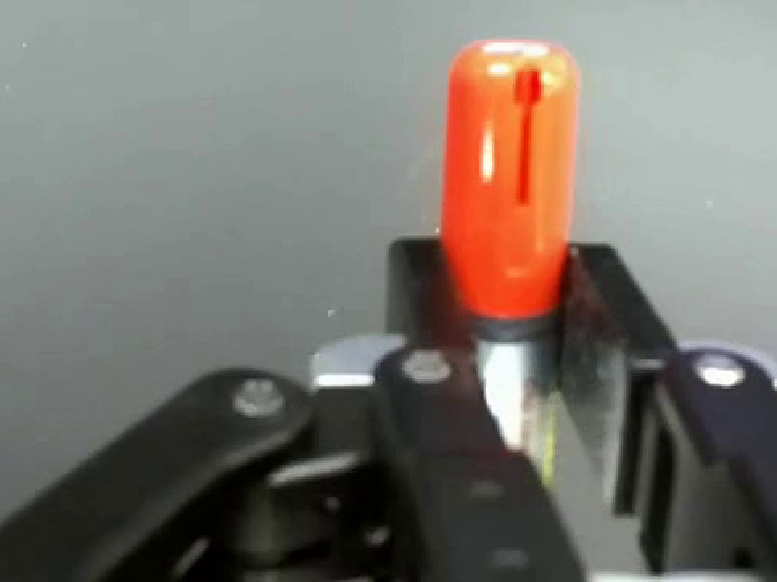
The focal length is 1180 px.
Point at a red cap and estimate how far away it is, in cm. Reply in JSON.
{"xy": [510, 137], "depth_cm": 15.6}
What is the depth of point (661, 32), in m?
0.378
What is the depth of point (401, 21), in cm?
37.3
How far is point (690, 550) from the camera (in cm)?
11.9
